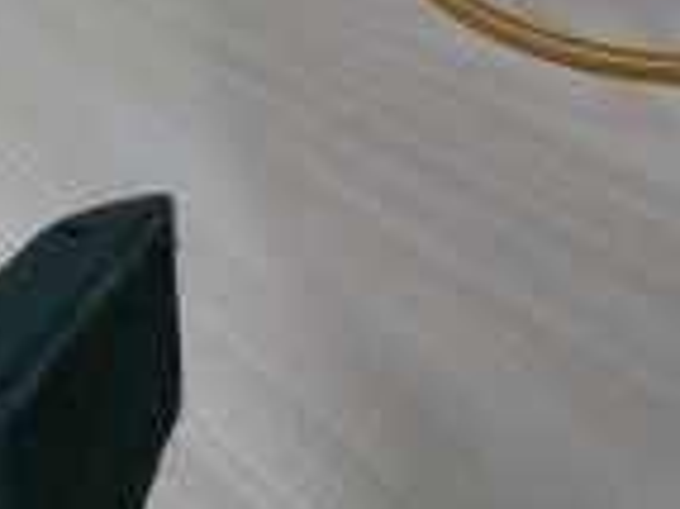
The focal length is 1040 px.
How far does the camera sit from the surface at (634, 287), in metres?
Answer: About 0.177 metres
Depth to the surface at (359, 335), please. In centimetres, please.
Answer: About 18.0 centimetres
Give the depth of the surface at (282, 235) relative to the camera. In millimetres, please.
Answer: About 194 millimetres
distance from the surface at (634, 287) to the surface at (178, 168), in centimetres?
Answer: About 9.1 centimetres
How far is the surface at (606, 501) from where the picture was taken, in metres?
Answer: About 0.157 metres
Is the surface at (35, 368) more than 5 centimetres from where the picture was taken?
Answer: Yep
